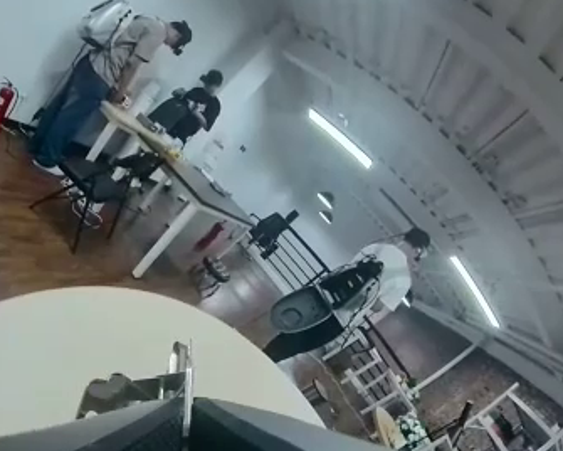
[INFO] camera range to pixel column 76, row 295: 225 mm
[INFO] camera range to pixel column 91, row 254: 1071 mm
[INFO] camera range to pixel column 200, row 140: 2994 mm
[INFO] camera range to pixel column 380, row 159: 3703 mm
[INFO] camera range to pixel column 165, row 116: 2004 mm
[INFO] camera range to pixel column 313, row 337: 1463 mm
